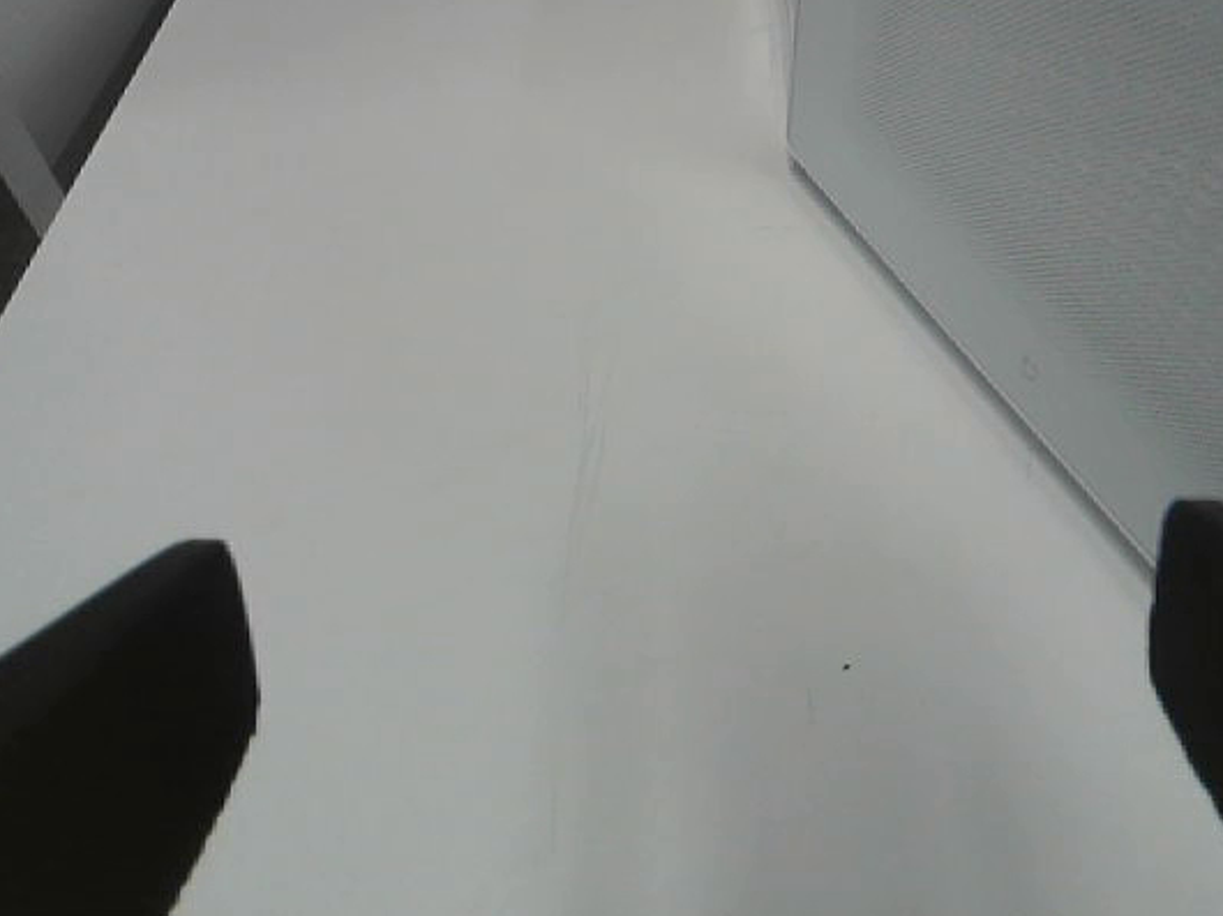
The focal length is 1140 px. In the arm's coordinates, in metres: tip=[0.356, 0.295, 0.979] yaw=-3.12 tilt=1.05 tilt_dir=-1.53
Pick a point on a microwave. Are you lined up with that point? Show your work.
Microwave: at (1129, 123)
Where the gripper would land if lowered vertically: below the picture
Error right in the picture: about 0.120 m
Error up in the picture: about 0.199 m
Picture right, in the arm's axes = (cos(yaw), sin(yaw)) = (cos(-3.12), sin(-3.12)) = (-1.000, -0.022)
Picture up, in the arm's axes = (-sin(yaw), cos(yaw)) = (0.022, -1.000)
Move = error right * picture right + error up * picture up = 0.120 * (-1.000, -0.022) + 0.199 * (0.022, -1.000) = (-0.116, -0.202) m
Target = tip + move = (0.356, 0.295) + (-0.116, -0.202) = (0.240, 0.093) m
Distance to move = sqrt((-0.116)^2 + (-0.202)^2) = 0.233 m
Lined up (within 0.02 m)? 0.233 >= 0.02, so no
